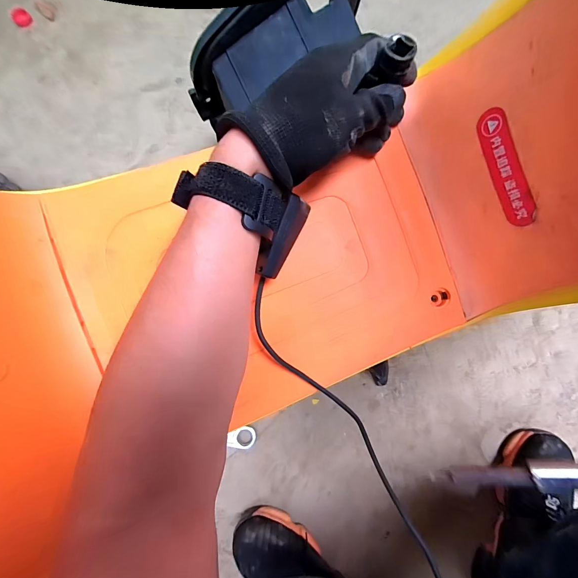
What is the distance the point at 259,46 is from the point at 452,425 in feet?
2.10

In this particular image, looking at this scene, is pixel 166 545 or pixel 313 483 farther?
pixel 313 483

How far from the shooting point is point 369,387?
515mm

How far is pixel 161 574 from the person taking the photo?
129 mm

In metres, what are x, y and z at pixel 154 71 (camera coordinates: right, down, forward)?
(-0.260, -0.420, 0.591)

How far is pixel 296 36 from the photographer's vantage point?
383 millimetres

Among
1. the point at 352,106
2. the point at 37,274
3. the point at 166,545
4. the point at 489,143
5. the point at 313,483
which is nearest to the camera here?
the point at 166,545

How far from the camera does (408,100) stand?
0.26 m

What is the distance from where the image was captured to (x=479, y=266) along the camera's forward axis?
0.26 meters

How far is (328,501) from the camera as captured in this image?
491 mm

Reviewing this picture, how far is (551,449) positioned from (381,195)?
19.52 inches

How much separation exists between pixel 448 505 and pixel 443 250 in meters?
0.48

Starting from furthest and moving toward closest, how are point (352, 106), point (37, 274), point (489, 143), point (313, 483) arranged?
point (313, 483), point (37, 274), point (489, 143), point (352, 106)

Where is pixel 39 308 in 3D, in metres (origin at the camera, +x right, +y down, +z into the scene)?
(-0.200, 0.015, 0.246)

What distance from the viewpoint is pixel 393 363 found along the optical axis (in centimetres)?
52.0

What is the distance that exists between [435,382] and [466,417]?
0.254 ft

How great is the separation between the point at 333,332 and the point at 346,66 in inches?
8.11

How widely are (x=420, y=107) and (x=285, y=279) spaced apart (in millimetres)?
189

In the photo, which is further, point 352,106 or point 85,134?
point 85,134

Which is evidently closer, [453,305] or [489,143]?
[489,143]

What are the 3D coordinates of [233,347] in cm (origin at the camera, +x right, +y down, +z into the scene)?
(-3.5, 3.7, 18.9)

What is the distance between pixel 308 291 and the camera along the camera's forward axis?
27.2 cm

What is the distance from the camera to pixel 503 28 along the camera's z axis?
8.11 inches
